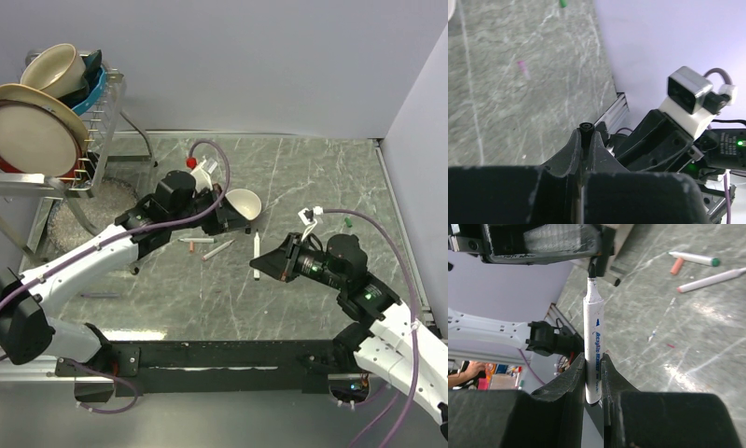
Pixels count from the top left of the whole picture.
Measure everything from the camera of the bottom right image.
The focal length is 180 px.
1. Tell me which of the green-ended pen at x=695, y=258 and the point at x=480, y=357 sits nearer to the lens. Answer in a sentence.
Of the point at x=480, y=357 and the green-ended pen at x=695, y=258, the one nearer the lens is the green-ended pen at x=695, y=258.
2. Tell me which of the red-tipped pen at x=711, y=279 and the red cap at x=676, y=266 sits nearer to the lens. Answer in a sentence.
Of the red cap at x=676, y=266 and the red-tipped pen at x=711, y=279, the one nearer the lens is the red-tipped pen.
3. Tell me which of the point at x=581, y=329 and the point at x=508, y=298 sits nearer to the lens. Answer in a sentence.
Of the point at x=508, y=298 and the point at x=581, y=329, the one nearer the lens is the point at x=581, y=329.
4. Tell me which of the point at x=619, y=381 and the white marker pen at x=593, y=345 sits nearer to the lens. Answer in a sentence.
Of the white marker pen at x=593, y=345 and the point at x=619, y=381, the one nearer the lens is the point at x=619, y=381.
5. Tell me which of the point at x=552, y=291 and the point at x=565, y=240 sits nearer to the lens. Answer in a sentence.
Of the point at x=565, y=240 and the point at x=552, y=291, the one nearer the lens is the point at x=565, y=240.
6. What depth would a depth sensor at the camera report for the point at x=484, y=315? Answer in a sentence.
The distance between the lens and the point at x=484, y=315 is 708 millimeters.
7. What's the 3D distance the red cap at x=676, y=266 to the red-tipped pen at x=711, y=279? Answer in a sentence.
Going straight from the red cap at x=676, y=266 to the red-tipped pen at x=711, y=279 covers 76 millimeters.
